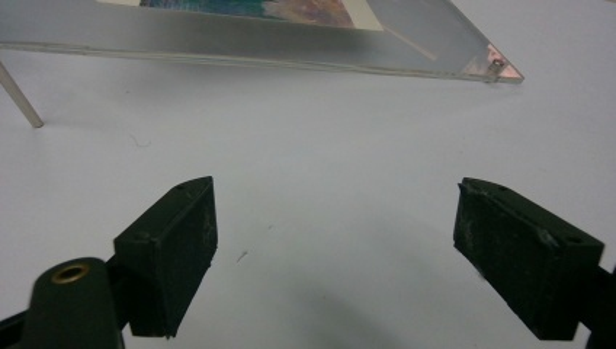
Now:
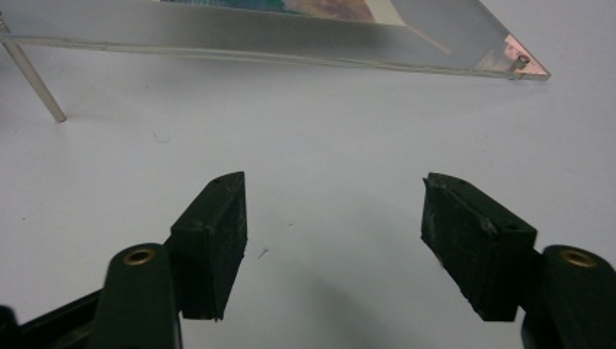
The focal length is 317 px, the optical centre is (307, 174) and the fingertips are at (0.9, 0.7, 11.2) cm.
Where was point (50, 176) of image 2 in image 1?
[24, 182]
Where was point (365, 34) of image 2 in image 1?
[345, 39]
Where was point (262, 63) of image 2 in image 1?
[244, 68]
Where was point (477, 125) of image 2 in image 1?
[457, 127]
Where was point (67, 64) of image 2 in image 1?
[45, 70]
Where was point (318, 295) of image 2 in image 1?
[309, 303]
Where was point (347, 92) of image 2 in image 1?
[331, 96]
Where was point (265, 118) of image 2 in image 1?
[246, 122]
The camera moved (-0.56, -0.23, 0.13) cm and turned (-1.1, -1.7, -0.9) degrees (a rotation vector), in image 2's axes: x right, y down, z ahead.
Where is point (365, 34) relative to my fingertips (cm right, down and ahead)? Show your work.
Same point in image 1: (345, 39)
Lens distortion: small
With the camera's turn undone = (345, 39) rotated by (1.1, 1.7, 0.9) degrees = (357, 32)
Disparity in x = 357 - 365 = -8 px, too small to triangulate
Depth by eye: about 25.0 cm
Right of the camera = (x - centre x) * depth / focal length = (365 - 307) * 25.0 / 317 = 4.6 cm
Down from the camera = (y - centre y) * depth / focal length = (34 - 174) * 25.0 / 317 = -11.0 cm
Offset = (right, down, depth) - fingertips = (4.6, -11.0, 25.0) - (0.9, 0.7, 11.2) = (3.7, -11.7, 13.8) cm
Is that point where the fingertips would close? no
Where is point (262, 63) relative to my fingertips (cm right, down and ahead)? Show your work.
Same point in image 1: (244, 68)
Lens distortion: small
With the camera's turn undone = (244, 68) rotated by (1.1, 1.7, 0.9) degrees = (255, 61)
Disparity in x = 255 - 262 = -7 px, too small to triangulate
Depth by eye: about 23.6 cm
Right of the camera = (x - centre x) * depth / focal length = (262 - 307) * 23.6 / 317 = -3.4 cm
Down from the camera = (y - centre y) * depth / focal length = (63 - 174) * 23.6 / 317 = -8.3 cm
Offset = (right, down, depth) - fingertips = (-3.4, -8.3, 23.6) - (0.9, 0.7, 11.2) = (-4.3, -9.0, 12.4) cm
Is that point where the fingertips would close? no
